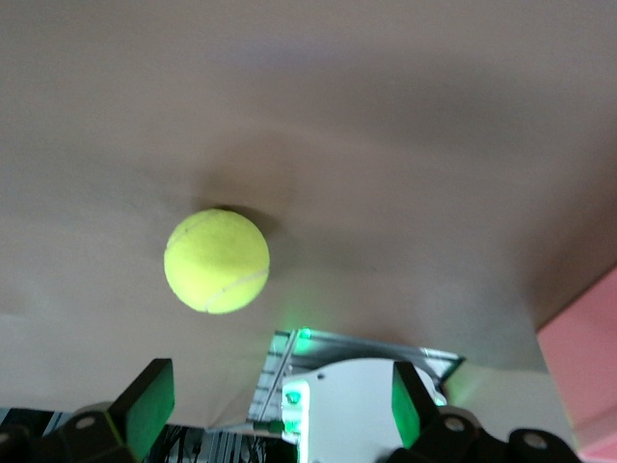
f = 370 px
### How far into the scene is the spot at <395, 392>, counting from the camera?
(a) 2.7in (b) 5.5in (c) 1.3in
(b) 5.5in

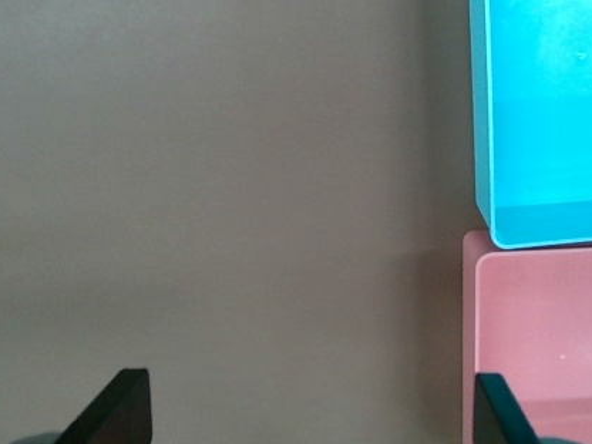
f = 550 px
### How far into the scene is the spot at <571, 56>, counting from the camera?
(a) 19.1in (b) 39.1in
(a) 19.1in

